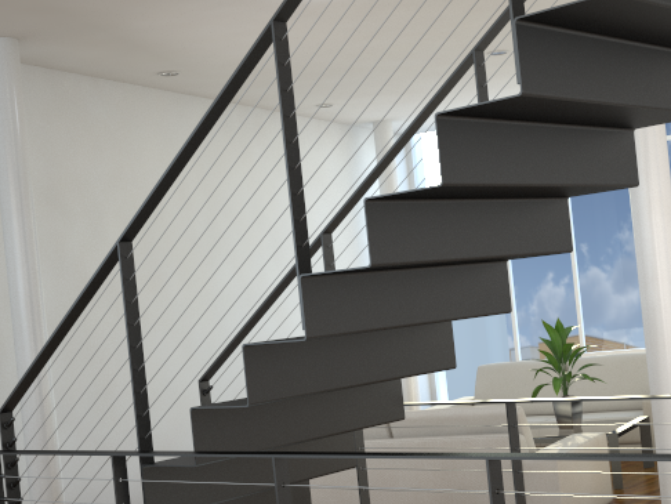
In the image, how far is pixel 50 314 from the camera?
6105 millimetres

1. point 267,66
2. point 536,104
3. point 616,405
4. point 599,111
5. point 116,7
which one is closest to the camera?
point 536,104

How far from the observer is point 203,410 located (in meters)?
3.51

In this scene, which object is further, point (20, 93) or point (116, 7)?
point (20, 93)

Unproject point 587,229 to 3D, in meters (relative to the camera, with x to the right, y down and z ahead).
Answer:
(1.99, -0.17, 9.56)

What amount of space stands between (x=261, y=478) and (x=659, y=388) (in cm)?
142

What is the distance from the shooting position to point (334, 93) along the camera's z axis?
7.82 meters

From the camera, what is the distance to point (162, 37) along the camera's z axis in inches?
230

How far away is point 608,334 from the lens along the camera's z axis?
949cm

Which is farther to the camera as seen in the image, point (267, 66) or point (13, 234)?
point (267, 66)

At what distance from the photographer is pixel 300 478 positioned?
4.10 metres

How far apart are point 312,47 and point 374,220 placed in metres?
3.51

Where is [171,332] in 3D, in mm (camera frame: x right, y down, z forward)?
(-921, 455, 6984)

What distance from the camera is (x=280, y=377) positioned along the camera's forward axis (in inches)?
134

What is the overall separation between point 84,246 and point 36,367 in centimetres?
242

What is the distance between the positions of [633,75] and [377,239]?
2.50 feet

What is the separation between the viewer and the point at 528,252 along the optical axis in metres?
3.48

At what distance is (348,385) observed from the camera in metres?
3.60

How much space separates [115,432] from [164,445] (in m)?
0.44

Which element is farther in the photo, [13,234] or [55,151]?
[55,151]

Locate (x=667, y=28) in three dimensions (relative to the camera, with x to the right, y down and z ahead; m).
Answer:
(0.80, -0.54, 2.92)

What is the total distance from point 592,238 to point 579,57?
270 inches

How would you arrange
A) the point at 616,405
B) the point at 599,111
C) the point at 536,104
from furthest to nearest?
the point at 616,405 > the point at 599,111 > the point at 536,104
